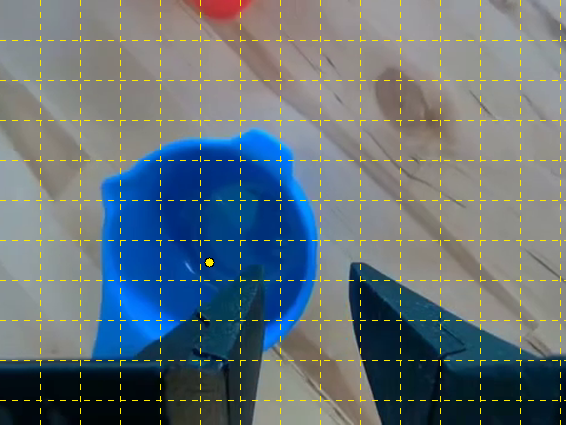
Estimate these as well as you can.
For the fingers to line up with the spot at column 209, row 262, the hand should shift 4.0cm to the left.
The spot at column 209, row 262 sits 17.3cm from the camera.
